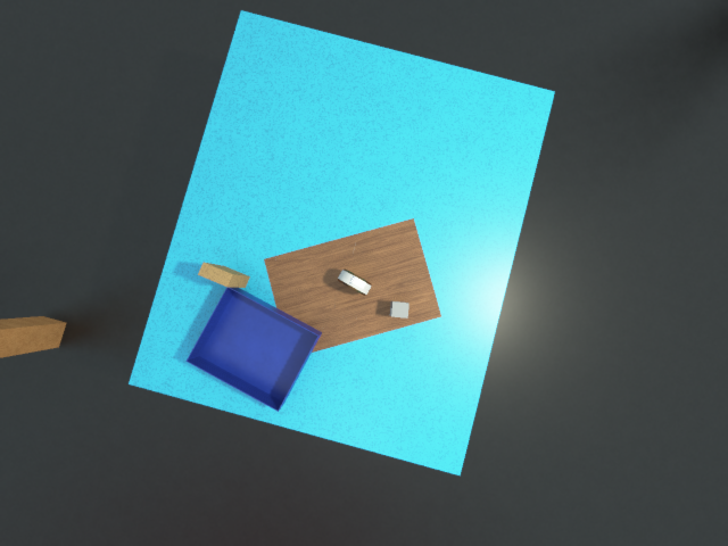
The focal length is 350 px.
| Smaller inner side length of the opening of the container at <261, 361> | 20.5 cm |
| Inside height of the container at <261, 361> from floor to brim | 6.4 cm |
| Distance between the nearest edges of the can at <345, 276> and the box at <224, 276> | 23.8 cm |
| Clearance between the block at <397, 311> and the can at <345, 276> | 6.5 cm |
